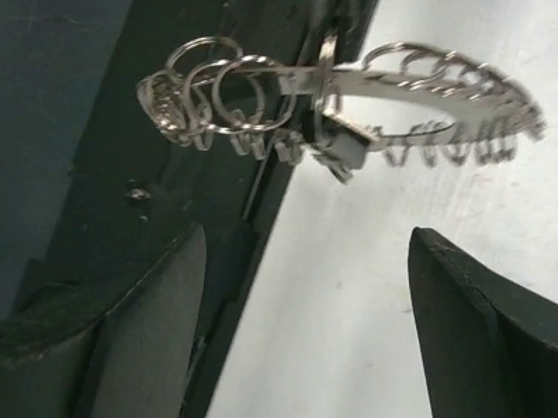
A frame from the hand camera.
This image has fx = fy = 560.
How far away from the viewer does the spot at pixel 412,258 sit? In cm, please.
about 14.4 centimeters

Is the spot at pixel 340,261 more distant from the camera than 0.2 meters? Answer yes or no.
yes

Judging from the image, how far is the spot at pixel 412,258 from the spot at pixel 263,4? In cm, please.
about 30.8 centimeters

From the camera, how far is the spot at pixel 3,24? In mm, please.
about 430 millimeters

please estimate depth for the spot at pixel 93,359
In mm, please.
about 77 millimeters

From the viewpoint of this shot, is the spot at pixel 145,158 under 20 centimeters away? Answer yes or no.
no

